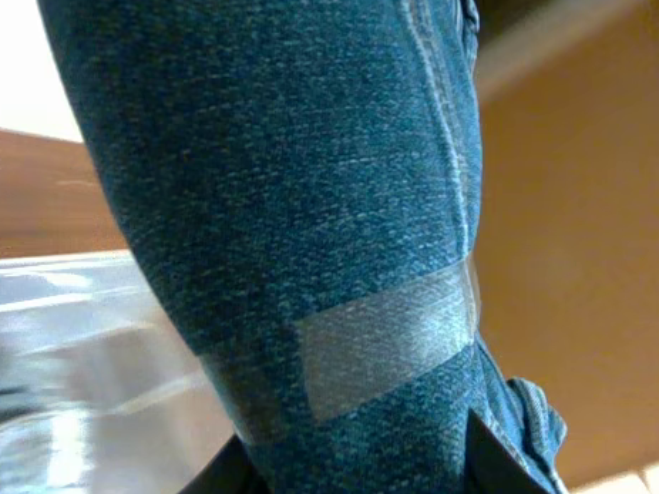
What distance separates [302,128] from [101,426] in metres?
0.397

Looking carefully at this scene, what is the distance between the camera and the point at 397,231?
0.065 metres

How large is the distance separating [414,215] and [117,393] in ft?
1.347

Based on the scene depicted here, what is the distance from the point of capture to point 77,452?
1.163 feet

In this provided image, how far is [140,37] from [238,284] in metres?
0.032

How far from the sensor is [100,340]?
41.9 cm

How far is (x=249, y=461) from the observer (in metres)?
0.065

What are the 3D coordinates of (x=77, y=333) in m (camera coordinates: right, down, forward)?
(-0.211, 0.073, 0.405)

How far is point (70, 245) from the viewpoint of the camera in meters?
0.448

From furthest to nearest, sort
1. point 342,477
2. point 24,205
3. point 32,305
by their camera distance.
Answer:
point 24,205, point 32,305, point 342,477

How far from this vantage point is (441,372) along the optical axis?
0.066 metres

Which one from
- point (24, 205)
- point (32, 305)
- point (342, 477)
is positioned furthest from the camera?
point (24, 205)

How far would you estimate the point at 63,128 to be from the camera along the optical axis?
488 mm

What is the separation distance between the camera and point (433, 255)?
2.66 inches

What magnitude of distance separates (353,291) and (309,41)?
0.110 ft

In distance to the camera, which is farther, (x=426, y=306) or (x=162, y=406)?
(x=162, y=406)

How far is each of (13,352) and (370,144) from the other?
386 millimetres

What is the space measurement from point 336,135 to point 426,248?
0.021 meters

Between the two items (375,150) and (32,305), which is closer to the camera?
(375,150)

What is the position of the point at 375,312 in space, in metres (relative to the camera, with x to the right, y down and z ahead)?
(0.006, 0.009, 0.064)

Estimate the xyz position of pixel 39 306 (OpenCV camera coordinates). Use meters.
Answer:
(-0.233, 0.048, 0.391)

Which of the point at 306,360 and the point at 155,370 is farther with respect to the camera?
the point at 155,370

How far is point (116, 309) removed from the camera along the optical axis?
44.9cm
